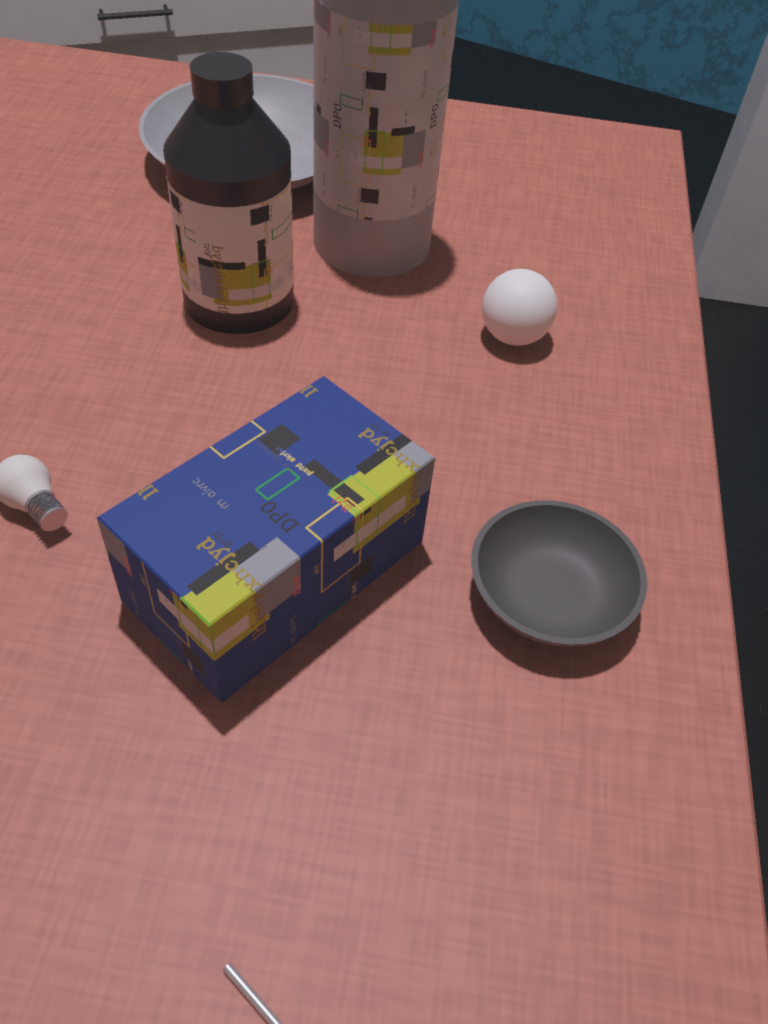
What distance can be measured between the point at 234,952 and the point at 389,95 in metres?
0.41

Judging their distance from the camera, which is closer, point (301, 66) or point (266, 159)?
point (266, 159)

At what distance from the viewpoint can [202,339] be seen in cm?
51.5

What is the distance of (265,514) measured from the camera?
35.9cm

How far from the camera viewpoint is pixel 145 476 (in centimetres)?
44.8

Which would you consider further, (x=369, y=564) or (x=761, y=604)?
(x=761, y=604)

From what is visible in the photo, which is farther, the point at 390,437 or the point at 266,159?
the point at 266,159

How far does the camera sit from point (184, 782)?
35.0 cm

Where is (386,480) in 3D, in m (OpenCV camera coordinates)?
(0.001, -0.013, 0.375)

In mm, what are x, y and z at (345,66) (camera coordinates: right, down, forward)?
(-20, -231, 468)

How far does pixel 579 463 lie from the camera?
18.57 inches

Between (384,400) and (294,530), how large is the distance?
0.16 metres

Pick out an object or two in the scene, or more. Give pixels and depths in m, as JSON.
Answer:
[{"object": "ball", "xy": [519, 307], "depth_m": 0.497}, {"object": "bowl", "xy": [558, 573], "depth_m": 0.420}]

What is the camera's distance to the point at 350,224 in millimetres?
537

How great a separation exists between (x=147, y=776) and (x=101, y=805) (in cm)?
1.9

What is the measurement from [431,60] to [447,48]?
0.54 inches

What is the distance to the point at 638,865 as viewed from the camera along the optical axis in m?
0.34

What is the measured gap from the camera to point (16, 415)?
18.45 inches
